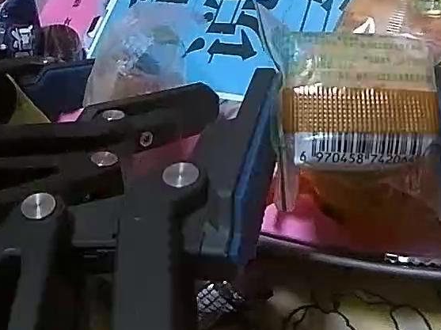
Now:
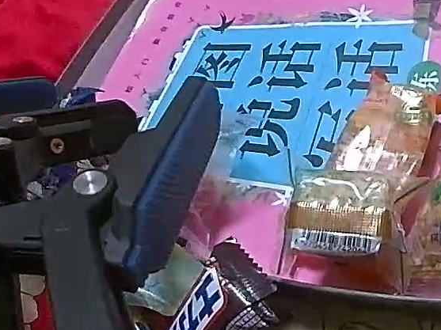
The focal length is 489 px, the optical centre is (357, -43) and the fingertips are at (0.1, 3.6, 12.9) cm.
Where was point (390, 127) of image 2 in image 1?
[402, 20]
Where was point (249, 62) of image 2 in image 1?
out of view
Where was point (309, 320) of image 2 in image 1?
[295, 286]
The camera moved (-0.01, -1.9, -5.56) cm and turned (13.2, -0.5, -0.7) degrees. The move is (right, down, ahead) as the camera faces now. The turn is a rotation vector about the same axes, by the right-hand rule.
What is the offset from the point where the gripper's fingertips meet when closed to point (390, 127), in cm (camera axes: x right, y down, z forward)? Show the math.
Match in image 1: (402, 20)
Lens distortion: too large to triangulate
Estimated depth ~ 20.1 cm
Right of the camera ~ 1.4 cm
Down from the camera ~ 7.3 cm
Offset = (right, down, depth) - fingertips = (1.4, 7.3, 20.1) - (0.1, 3.6, 12.9) = (1.3, 3.7, 7.2) cm
Between the fingers? no
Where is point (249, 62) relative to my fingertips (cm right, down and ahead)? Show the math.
Match in image 1: out of view, so can't triangulate
Estimated depth ~ 29.4 cm
Right of the camera ~ -6.7 cm
Down from the camera ~ 6.5 cm
Offset = (right, down, depth) - fingertips = (-6.7, 6.5, 29.4) - (0.1, 3.6, 12.9) = (-6.8, 2.9, 16.5) cm
Between the fingers? no
